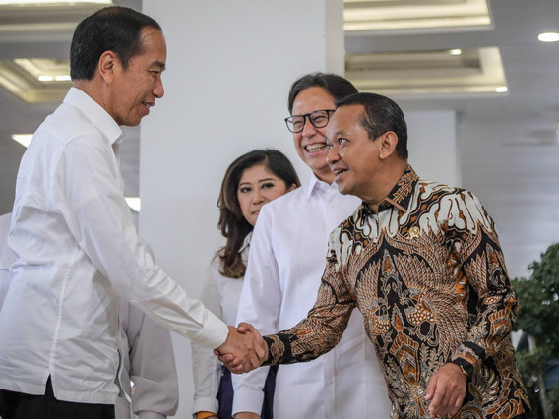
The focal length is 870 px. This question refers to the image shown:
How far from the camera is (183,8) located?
374 cm

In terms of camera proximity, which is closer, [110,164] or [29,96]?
[110,164]

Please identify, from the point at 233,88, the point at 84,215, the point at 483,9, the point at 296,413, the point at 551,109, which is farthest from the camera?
the point at 551,109

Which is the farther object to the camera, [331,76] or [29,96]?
[29,96]

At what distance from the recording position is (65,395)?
1.98m

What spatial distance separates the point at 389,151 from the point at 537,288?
2.48 meters

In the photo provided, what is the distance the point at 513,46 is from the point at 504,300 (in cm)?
483

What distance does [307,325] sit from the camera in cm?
241

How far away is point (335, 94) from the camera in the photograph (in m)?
2.84

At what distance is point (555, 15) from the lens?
5847 millimetres

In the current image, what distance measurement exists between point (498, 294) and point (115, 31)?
3.81 feet

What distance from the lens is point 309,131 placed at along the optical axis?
2.77 meters

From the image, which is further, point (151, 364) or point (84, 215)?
point (151, 364)

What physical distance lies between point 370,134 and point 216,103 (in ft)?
4.70

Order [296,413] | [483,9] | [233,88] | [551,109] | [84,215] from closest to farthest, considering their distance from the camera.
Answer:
[84,215] → [296,413] → [233,88] → [483,9] → [551,109]

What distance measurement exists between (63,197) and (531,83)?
6177 millimetres

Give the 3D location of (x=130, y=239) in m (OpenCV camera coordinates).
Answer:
(-0.36, 0.07, 2.11)

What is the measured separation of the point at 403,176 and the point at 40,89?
6.56m

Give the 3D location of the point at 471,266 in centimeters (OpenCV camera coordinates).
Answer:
(46, 14, 209)

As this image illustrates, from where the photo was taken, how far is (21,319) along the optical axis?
200cm

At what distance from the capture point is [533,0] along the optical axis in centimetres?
553

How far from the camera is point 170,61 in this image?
3.71 metres

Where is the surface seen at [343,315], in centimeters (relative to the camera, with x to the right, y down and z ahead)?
(18, 29, 240)
